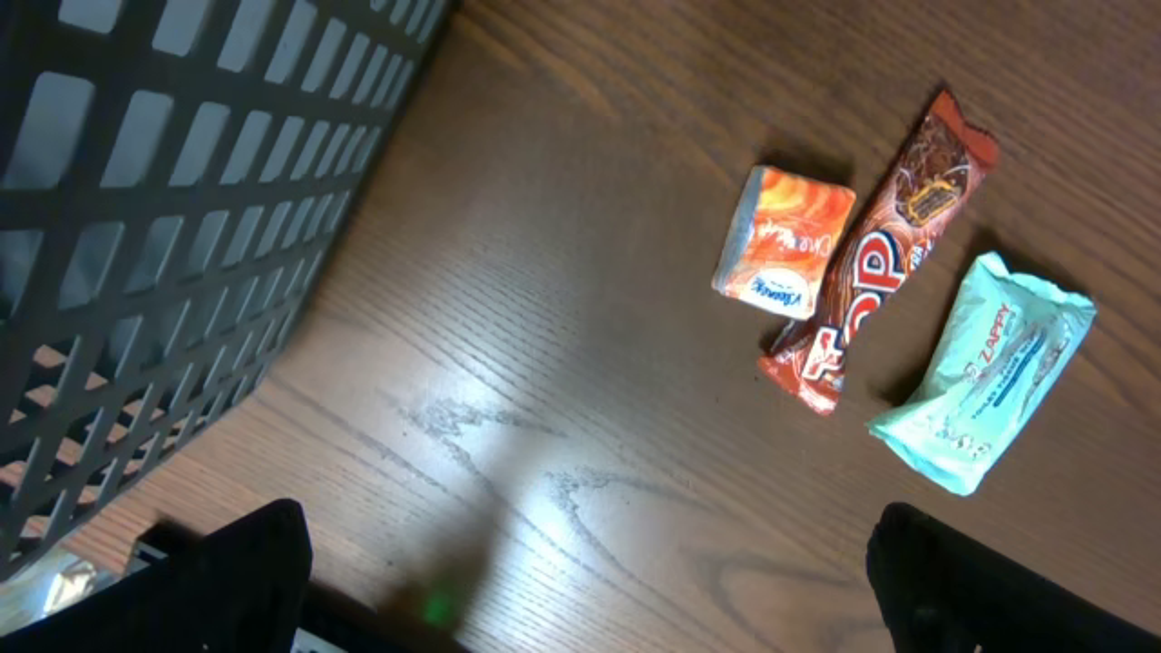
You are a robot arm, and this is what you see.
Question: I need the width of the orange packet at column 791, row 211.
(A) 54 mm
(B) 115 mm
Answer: A

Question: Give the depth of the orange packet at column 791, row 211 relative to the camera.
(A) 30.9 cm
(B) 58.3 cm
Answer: A

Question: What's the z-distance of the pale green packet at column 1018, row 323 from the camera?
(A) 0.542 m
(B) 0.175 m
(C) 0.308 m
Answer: C

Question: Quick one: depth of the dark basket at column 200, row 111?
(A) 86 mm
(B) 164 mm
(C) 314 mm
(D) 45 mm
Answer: B

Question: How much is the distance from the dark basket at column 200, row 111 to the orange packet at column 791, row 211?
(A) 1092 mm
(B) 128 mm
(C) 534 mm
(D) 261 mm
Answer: D

